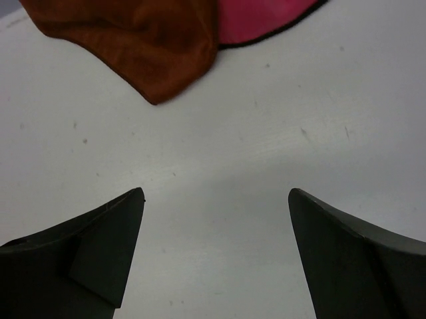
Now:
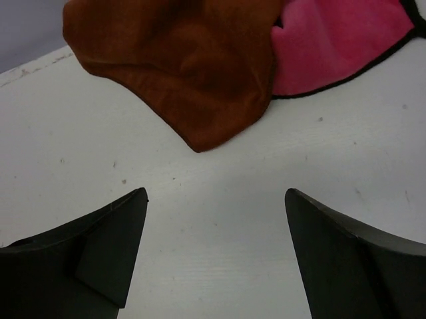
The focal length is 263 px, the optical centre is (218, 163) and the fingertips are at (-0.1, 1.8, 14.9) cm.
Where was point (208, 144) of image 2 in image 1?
[164, 96]
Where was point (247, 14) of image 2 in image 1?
out of view
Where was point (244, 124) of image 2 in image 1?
[196, 75]
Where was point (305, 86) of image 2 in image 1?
[250, 32]
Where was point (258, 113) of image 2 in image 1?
[208, 63]
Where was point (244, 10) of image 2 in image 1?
out of view
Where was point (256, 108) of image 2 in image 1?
[206, 57]
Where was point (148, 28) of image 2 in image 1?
out of view
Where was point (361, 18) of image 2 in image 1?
out of view
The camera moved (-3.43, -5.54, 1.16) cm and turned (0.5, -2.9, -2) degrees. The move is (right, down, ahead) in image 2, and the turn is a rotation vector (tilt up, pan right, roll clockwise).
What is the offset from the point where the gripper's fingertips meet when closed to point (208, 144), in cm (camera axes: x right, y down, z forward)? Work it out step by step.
Same point in image 1: (164, 96)
Lens distortion: small
With the camera's turn undone = (164, 96) rotated by (-0.5, 2.9, 2) degrees = (180, 97)
Disparity in y = 97 − 144 = -47 px
Pixels from centre = 97 − 163 = -66 px
Depth = (focal length × move down − pixels from centre × move ahead) ÷ disparity = (263 × (-5.54) − (-66) × 1.16) ÷ (-47) = (-1457.02 − (-76.56)) ÷ (-47) = -1380.46 ÷ (-47) = 29.4 cm
Right of the camera = (x − centre x) × depth ÷ focal length = (208 − 218) × 29.4 ÷ 263 = -1.1 cm
Down from the camera = (y − centre y) × depth ÷ focal length = (144 − 163) × 29.4 ÷ 263 = -2.1 cm
From the fingertips = (right, down, depth) − fingertips = (-1.1, -2.1, 29.4) − (-0.1, 1.8, 14.9) = (-1.0, -3.9, 14.5) cm
Between the fingers? no
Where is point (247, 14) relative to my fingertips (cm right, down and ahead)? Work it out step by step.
Same point in image 1: out of view, so can't triangulate
Depth ≈ 21.2 cm
Right of the camera ≈ 2.4 cm
Down from the camera ≈ -12.2 cm
From the fingertips = (right, down, depth) − fingertips = (2.4, -12.2, 21.2) − (-0.1, 1.8, 14.9) = (2.5, -14.0, 6.3) cm
Between the fingers? no
